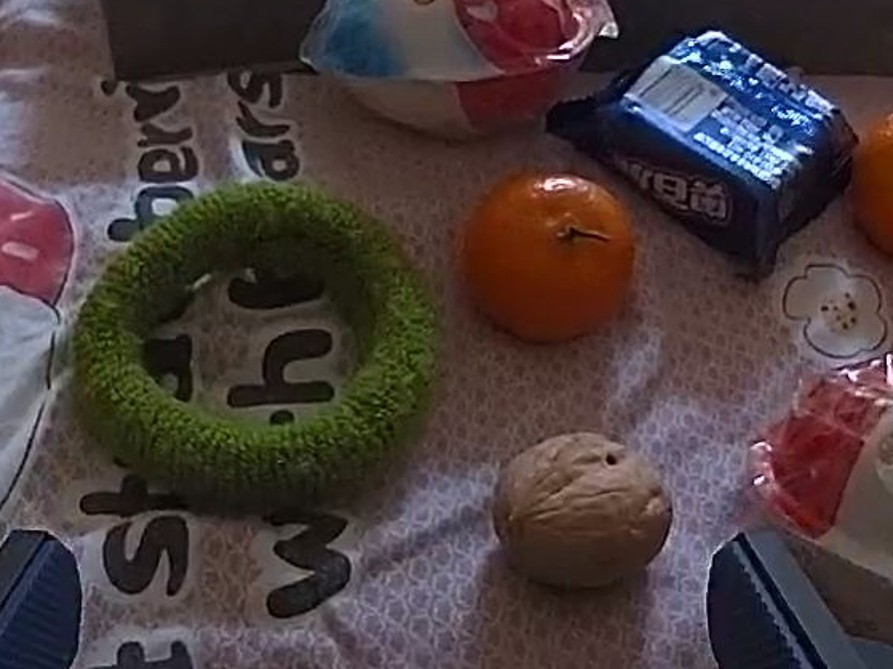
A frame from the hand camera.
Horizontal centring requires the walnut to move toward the left.
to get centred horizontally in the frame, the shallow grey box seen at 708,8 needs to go left.
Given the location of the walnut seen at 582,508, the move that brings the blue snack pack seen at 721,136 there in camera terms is 0.049 m to the left, 0.077 m down and 0.072 m back.
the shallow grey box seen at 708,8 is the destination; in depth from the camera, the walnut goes farther
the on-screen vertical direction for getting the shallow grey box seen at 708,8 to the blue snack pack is down
